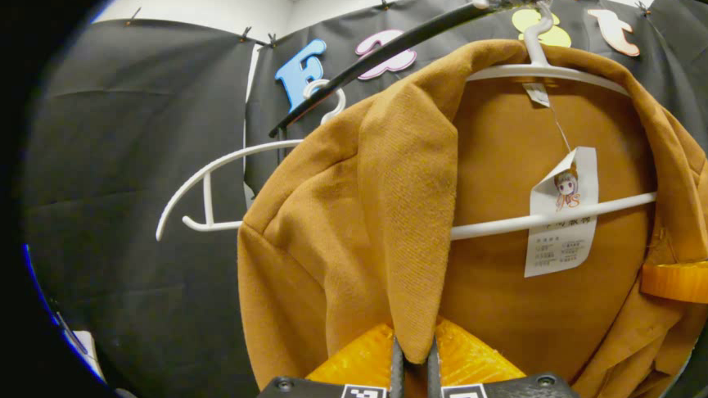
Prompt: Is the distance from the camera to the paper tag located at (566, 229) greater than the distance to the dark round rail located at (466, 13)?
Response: No.

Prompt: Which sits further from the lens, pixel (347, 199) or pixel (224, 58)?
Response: Pixel (224, 58), it's more distant.

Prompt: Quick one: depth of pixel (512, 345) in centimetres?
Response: Roughly 11.5cm.

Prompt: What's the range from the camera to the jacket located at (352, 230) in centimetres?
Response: 12.0cm, roughly.

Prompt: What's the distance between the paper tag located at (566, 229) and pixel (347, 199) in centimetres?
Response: roughly 11.7cm

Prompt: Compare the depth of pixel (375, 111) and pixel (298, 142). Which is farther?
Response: The more distant is pixel (298, 142).

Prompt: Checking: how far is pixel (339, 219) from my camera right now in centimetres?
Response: Close to 12.1cm.

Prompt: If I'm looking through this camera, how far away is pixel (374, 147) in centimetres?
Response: Maybe 10.4cm.

